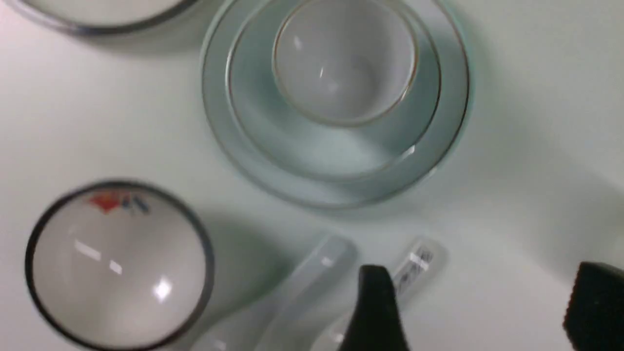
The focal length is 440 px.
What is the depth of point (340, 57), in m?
0.306
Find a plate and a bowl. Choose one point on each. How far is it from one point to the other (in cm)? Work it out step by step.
Plate: pixel (438, 157), depth ≈ 30.8 cm
Bowl: pixel (344, 65), depth ≈ 30.6 cm
Offset in the image plane ≈ 9.1 cm
Depth offset = 30.8 − 30.6 = 0.2 cm
Distance = √(offset in the image plane² + depth offset²) = √(9.1² + 0.2²) = 9.1 cm
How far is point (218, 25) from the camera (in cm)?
31.2
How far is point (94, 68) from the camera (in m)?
0.316
